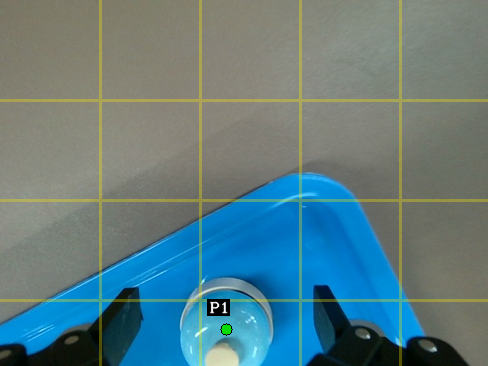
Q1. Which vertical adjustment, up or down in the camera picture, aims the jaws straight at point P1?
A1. down

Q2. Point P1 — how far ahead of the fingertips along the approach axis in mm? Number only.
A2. 13

